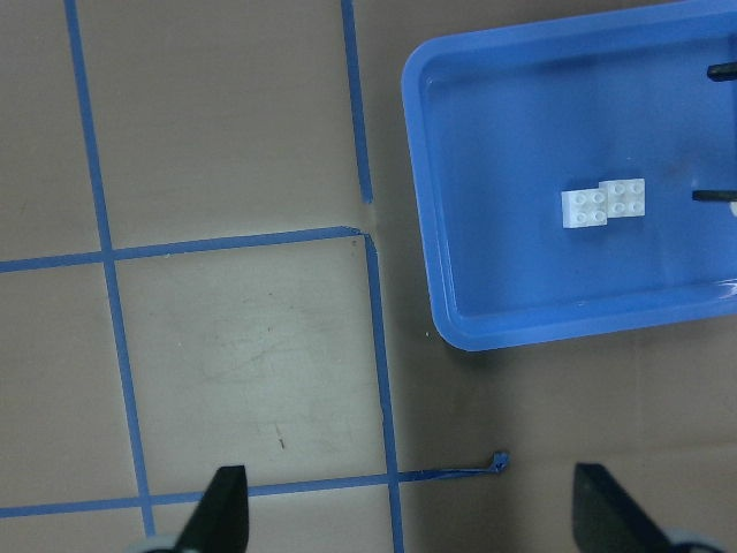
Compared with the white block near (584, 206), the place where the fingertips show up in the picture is lower.
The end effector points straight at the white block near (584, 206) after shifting 16.9 cm to the right and 8.5 cm up.
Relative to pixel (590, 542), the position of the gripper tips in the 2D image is higher.
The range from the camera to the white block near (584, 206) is 46.3 cm.
